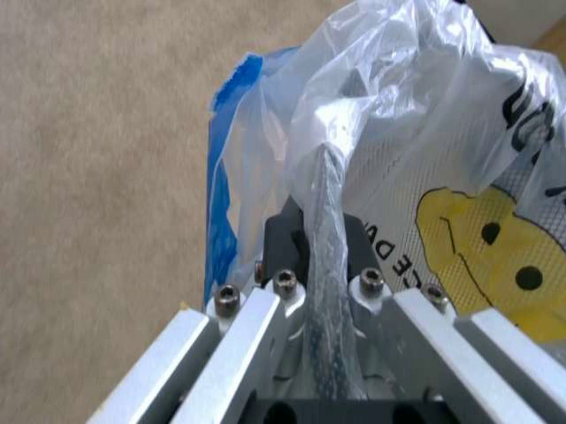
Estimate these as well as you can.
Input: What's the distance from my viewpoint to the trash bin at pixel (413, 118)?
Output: The trash bin at pixel (413, 118) sits about 16.6 centimetres away.
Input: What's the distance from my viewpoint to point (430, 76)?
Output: Point (430, 76) sits about 15.8 centimetres away.
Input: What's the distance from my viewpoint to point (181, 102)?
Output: Point (181, 102) sits about 57.1 centimetres away.
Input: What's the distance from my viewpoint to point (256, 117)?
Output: Point (256, 117) sits about 16.6 centimetres away.
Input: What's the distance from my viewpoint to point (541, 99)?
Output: Point (541, 99) sits about 16.0 centimetres away.
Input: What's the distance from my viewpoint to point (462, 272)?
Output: Point (462, 272) sits about 21.8 centimetres away.
